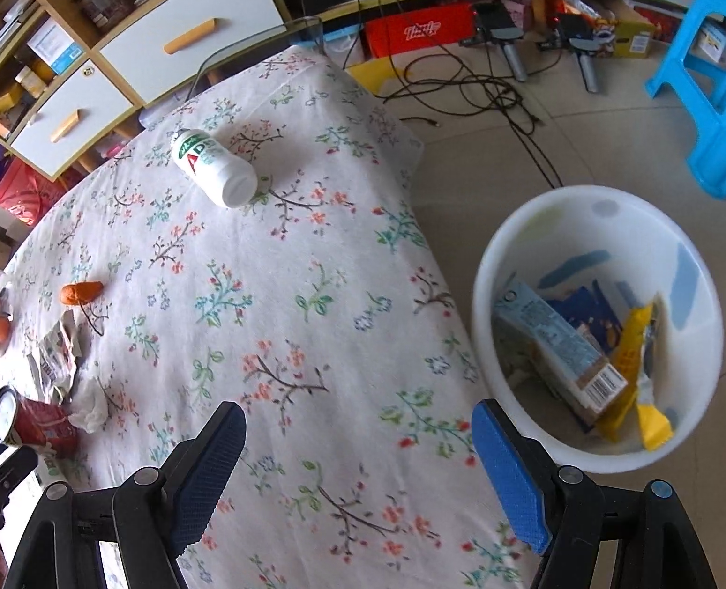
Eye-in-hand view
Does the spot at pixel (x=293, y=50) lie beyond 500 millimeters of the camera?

no

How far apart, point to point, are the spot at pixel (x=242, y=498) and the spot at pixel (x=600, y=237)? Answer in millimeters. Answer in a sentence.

I'd say 288 millimeters.

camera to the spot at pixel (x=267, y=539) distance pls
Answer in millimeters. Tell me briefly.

133 millimeters, roughly.

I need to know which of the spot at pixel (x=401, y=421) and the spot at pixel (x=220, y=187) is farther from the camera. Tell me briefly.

Probably the spot at pixel (x=220, y=187).

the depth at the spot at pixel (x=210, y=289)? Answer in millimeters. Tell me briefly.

182 millimeters.

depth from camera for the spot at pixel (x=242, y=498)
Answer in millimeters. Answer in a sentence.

The camera is 143 millimeters from the spot at pixel (x=242, y=498).

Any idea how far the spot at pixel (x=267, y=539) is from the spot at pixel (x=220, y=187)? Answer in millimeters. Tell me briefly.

Looks like 213 millimeters.

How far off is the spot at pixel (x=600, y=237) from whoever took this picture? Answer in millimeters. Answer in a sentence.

I'd estimate 176 millimeters.

